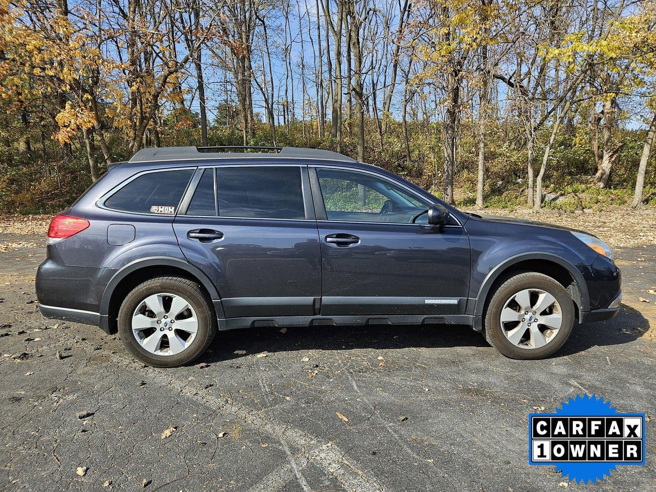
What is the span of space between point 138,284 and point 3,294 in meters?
3.34

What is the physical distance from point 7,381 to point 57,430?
3.30 ft

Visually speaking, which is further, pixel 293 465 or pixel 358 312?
pixel 358 312

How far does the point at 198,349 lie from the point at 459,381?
220cm

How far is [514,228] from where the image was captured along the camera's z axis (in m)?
3.65

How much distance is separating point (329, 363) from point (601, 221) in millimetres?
12591

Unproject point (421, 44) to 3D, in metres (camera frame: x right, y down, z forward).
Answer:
(3.07, -6.63, 13.14)

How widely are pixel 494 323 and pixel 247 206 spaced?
95.4 inches

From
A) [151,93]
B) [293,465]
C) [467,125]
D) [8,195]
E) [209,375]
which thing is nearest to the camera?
[293,465]

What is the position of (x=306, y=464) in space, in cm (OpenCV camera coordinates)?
(-12, 126, 230)

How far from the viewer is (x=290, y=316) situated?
3527 mm

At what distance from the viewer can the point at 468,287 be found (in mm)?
3547

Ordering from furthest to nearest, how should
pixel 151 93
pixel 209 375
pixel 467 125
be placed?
pixel 467 125 > pixel 151 93 > pixel 209 375

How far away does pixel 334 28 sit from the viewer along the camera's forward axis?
66.3ft

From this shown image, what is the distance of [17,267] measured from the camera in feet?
23.1

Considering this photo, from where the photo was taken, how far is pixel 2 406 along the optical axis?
2859 millimetres

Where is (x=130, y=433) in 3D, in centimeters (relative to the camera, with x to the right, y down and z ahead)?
(-127, 121, 257)

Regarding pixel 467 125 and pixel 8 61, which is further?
pixel 467 125

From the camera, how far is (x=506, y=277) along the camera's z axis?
3625mm

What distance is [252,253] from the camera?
11.1ft

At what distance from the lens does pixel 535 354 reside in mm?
3559

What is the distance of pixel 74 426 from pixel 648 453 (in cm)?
361

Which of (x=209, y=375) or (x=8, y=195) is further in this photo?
(x=8, y=195)
